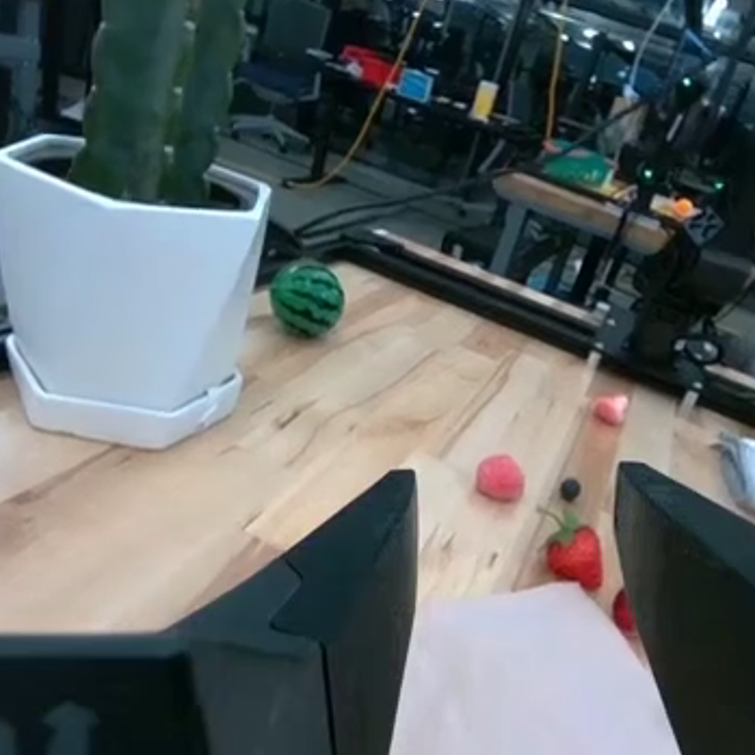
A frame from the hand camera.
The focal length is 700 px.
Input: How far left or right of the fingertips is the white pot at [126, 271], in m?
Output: left: 0.168 m
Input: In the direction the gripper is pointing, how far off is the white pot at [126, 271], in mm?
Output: 239 mm
